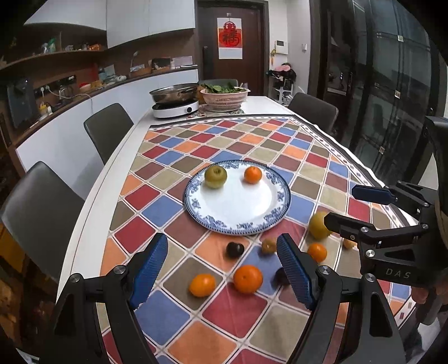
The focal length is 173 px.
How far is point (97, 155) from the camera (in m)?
1.040
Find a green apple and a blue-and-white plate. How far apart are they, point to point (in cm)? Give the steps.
Green apple: at (214, 176), depth ≈ 34.3 cm
Blue-and-white plate: at (276, 218), depth ≈ 29.0 cm
Gap across the image ≈ 13.4 cm
Depth gap = 34.3 - 29.0 = 5.3 cm
Straight-line distance = √(gap across the image² + depth gap²) = √(13.4² + 5.3²) = 14.4 cm
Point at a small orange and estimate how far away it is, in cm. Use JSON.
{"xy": [252, 175], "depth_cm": 36.3}
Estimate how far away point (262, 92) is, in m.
2.127
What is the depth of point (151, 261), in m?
0.088
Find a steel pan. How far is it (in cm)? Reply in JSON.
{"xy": [173, 95], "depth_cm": 69.0}
